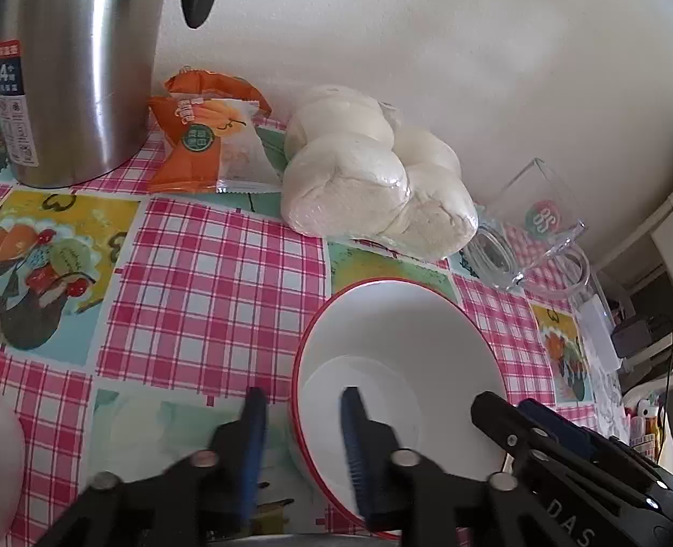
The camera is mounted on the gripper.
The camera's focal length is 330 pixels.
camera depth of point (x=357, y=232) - 23 cm.
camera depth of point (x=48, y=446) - 9 cm.
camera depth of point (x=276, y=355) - 17 cm.
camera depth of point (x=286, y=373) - 17 cm.
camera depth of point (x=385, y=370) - 18 cm.
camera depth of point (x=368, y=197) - 20 cm.
